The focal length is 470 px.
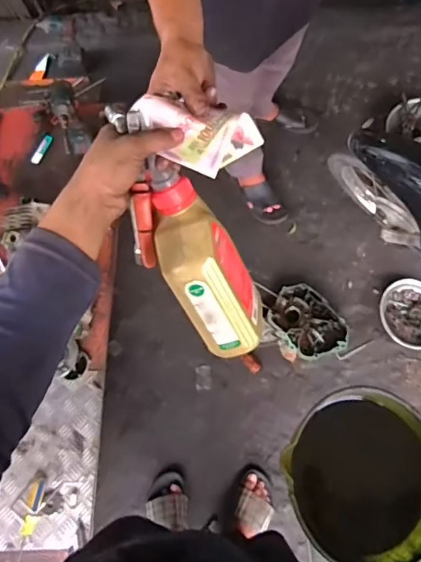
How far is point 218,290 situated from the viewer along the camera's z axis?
0.506 metres

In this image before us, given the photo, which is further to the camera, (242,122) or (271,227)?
(271,227)

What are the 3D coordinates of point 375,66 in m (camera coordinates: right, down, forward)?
(0.681, -0.880, 1.789)

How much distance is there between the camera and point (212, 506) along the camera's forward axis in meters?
1.389

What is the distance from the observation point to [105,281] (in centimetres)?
141.5

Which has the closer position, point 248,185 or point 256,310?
point 256,310

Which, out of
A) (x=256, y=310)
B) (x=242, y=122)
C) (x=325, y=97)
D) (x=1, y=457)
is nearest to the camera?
(x=1, y=457)

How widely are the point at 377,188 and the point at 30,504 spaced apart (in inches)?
47.02

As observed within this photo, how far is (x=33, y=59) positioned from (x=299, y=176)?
122.8 cm

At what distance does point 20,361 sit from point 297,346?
114.2cm

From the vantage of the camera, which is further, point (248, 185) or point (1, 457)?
point (248, 185)

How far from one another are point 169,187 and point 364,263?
4.050 feet

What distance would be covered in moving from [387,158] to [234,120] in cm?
79.1

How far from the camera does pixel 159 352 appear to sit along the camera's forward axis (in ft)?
4.937

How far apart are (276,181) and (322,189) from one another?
171 millimetres

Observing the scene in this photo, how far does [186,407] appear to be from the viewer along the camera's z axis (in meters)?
1.492

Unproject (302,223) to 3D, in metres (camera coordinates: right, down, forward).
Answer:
(0.328, -0.208, 1.630)

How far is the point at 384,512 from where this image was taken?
0.931 metres

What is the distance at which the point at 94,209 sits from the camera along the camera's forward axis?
1.456ft

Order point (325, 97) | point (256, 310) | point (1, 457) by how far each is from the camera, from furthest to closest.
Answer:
point (325, 97)
point (256, 310)
point (1, 457)

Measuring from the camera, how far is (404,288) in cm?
152.3

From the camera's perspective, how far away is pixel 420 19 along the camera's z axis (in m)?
1.848

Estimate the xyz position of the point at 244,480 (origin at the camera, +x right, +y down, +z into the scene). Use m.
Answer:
(0.100, 0.537, 1.390)
